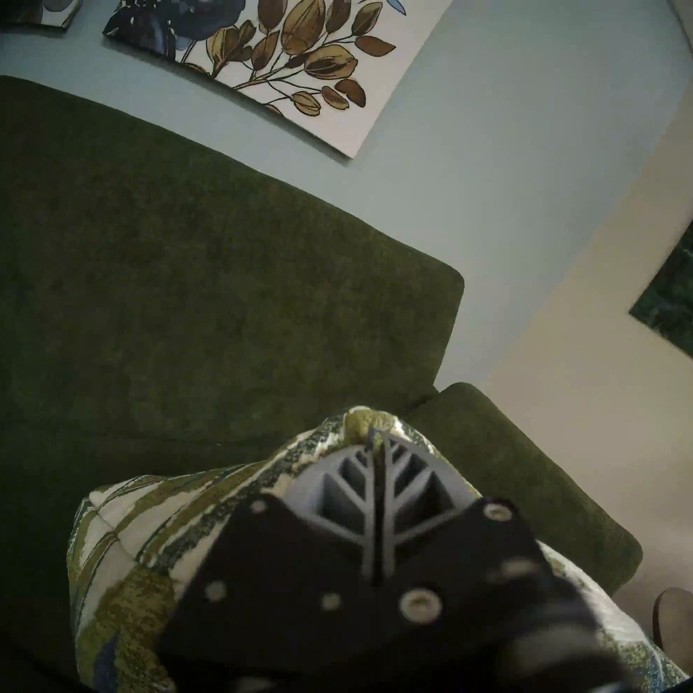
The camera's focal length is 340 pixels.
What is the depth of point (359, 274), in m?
0.60
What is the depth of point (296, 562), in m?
0.06
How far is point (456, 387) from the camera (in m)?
0.72
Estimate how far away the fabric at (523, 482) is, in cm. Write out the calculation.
Actual size ≈ 45.9 cm
Opposite edges: (434, 397), (627, 581)
Size in pixels = √((627 − 434)² + (581 − 397)²) = 267 px
Distance from the camera = focal length × actual size / size in pixels = 340 × 45.9 / 267 = 58.4 cm
